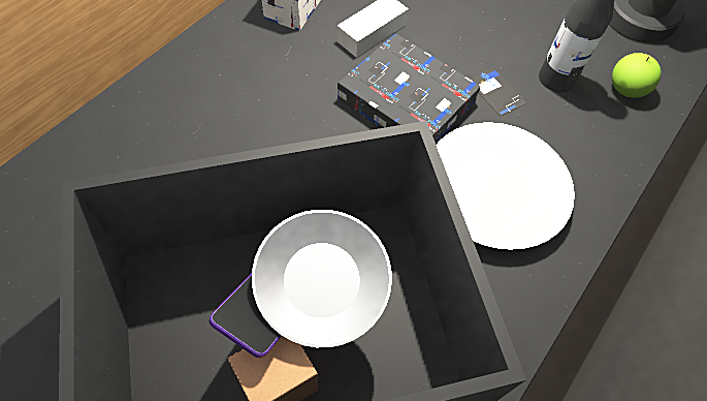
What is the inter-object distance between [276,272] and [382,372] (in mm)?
181

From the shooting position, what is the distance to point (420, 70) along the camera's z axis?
2.818 ft

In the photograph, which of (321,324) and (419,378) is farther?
(419,378)

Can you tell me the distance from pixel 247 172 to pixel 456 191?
31.6 centimetres

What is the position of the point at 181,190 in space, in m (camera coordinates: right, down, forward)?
(-0.193, -0.011, 0.621)

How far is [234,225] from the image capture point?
71.6 cm

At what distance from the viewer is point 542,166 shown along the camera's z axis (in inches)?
31.82

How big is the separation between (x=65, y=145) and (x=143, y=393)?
1.275 feet

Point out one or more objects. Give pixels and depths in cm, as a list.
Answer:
- card (497, 92): 89.2 cm
- box (407, 88): 84.0 cm
- plate (507, 184): 80.0 cm

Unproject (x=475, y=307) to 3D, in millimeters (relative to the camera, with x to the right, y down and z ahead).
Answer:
(123, 108, 557)

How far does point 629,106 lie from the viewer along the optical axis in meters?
0.890

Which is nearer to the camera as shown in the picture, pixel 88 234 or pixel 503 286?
pixel 88 234

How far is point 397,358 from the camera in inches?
26.28

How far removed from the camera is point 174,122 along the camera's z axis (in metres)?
0.835

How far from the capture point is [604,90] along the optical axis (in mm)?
906

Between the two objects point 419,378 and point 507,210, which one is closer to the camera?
point 419,378

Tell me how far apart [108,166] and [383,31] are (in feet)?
1.572

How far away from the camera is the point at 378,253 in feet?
2.011
